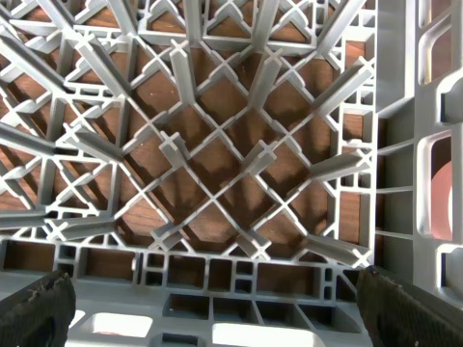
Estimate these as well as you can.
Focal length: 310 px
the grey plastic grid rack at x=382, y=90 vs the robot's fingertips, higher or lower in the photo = Higher.
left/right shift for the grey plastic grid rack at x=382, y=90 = Right 13.4 cm.
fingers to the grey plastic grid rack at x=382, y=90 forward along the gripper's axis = 17.8 cm.
